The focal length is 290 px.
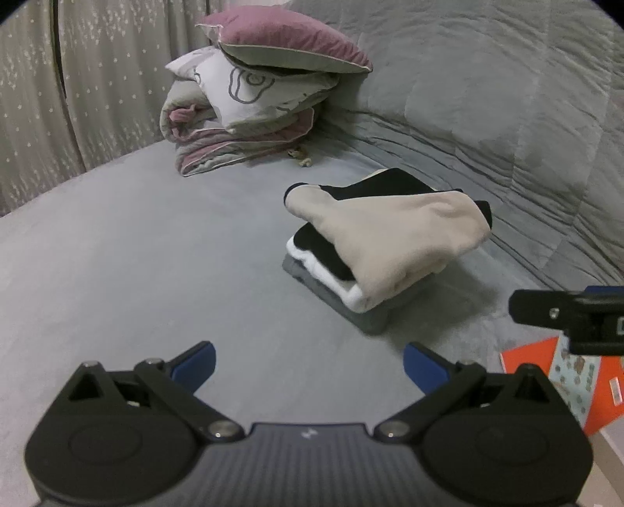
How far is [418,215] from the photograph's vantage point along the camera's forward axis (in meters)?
0.299

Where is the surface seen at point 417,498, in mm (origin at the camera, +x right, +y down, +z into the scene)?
(19, 39, 38)

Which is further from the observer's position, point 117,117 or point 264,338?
point 117,117

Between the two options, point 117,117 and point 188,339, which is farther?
point 117,117

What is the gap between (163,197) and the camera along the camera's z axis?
689 millimetres

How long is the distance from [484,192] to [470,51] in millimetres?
302

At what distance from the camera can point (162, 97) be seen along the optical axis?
5.585 ft

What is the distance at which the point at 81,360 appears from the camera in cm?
31.6

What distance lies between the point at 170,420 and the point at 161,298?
1.327 feet

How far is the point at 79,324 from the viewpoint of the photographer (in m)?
0.368

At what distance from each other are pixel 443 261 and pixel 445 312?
0.382 feet

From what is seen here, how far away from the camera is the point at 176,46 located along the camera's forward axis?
1.494 m

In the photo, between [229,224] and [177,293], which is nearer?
[177,293]

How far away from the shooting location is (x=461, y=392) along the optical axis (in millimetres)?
72

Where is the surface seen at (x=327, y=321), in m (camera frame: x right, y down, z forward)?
(0.024, 0.060, 0.376)

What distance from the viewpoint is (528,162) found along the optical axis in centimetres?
35.9

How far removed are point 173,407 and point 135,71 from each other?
7.871 ft

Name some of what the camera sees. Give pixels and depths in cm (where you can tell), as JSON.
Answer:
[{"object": "bed", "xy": [136, 254], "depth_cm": 50.6}, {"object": "orange packet", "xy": [562, 385]}]
